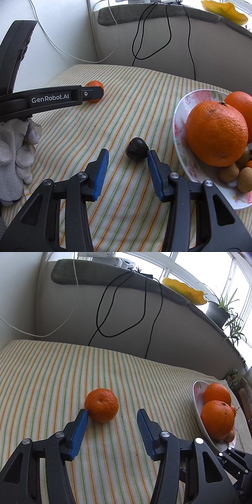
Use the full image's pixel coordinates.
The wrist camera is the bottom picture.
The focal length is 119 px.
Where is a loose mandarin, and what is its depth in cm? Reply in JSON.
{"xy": [101, 404], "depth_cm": 12.1}
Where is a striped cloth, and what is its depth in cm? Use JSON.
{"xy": [37, 378], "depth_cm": 14.7}
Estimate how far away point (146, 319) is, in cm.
31.8
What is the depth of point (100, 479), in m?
0.09
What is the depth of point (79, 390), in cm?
15.6
